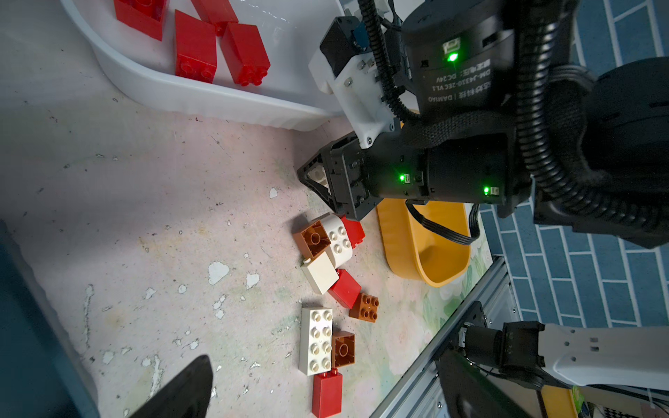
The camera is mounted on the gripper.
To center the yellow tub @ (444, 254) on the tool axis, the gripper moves 22.0 centimeters to the right and 14.3 centimeters down.
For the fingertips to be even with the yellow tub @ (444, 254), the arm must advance 29.4 centimeters.
